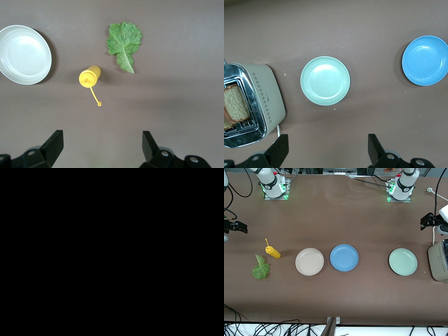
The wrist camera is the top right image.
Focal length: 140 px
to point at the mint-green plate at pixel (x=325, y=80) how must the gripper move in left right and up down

1.5 inches to the left, 1.8 inches up.

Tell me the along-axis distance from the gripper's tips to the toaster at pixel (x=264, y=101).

Approximately 10.4 inches.

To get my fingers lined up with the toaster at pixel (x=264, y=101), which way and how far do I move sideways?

8.7 inches to the left.

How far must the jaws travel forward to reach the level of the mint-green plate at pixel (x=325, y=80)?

Approximately 15.9 inches.

